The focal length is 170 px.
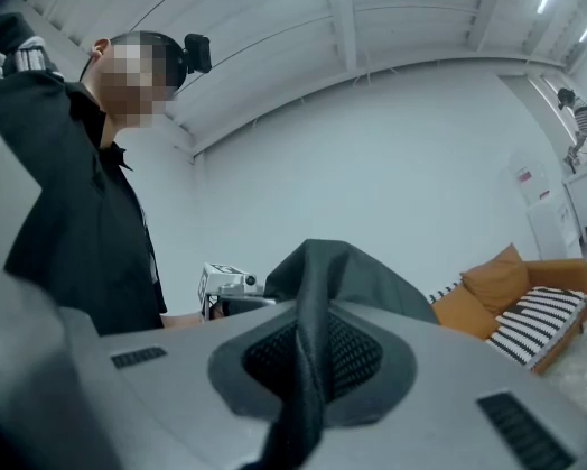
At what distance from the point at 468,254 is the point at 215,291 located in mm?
1532

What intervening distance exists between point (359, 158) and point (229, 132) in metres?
1.365

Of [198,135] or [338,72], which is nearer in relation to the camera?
[338,72]

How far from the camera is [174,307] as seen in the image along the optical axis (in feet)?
3.714

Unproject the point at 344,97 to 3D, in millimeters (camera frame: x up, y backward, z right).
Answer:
(1368, -1306, 476)

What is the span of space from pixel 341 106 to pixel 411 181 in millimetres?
991

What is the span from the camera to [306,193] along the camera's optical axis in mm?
1328

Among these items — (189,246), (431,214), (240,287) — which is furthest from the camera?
(189,246)

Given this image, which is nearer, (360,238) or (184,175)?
(360,238)

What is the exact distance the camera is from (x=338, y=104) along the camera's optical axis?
1318mm

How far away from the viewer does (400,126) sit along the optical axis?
111.4 centimetres

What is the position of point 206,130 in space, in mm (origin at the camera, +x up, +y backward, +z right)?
(1115, -1587, -995)

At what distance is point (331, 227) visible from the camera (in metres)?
1.235

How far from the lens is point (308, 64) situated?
1.140 meters

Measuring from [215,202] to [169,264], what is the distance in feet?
2.346

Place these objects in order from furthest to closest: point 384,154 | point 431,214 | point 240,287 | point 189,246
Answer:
point 189,246 → point 384,154 → point 431,214 → point 240,287

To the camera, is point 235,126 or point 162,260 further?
point 235,126

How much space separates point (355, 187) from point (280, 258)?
80.4cm

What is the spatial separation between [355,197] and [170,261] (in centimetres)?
152.9

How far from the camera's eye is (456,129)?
92.9 cm

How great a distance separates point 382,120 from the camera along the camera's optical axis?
1.170 m

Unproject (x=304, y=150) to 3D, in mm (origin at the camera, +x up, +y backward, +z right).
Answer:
(740, -1377, 82)

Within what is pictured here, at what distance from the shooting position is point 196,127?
1548mm
